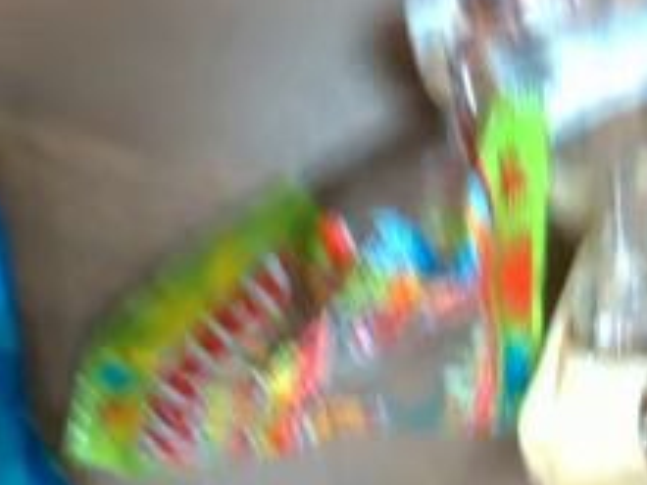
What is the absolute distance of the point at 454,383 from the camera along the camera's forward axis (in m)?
0.350

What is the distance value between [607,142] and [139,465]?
0.204m

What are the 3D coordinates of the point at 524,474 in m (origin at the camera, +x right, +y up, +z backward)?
(0.081, -0.095, -0.396)

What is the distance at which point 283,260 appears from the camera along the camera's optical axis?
324mm

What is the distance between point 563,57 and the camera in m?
0.328

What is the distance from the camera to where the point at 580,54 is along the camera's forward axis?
32.7 cm

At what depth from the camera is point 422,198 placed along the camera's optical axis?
0.319 meters

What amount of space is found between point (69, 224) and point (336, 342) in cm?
12.2

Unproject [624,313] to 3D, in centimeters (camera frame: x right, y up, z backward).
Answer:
(10.2, -2.5, -34.4)

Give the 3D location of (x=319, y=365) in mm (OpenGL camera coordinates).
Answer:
(-2, -40, -308)

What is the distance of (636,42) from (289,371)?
0.155 m

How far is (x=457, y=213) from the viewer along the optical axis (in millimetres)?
315

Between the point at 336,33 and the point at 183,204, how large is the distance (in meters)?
0.085

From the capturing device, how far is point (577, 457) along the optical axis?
1.154 feet

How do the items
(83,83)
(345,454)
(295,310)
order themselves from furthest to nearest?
1. (345,454)
2. (83,83)
3. (295,310)

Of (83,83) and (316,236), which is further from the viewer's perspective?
(83,83)

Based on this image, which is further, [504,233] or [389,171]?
[389,171]

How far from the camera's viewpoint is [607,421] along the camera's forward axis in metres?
0.354

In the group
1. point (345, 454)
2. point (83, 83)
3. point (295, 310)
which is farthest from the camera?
point (345, 454)

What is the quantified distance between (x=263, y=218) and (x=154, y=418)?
0.273ft

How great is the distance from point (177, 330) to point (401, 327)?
0.076 meters

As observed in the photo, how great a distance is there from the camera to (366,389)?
33.1 centimetres
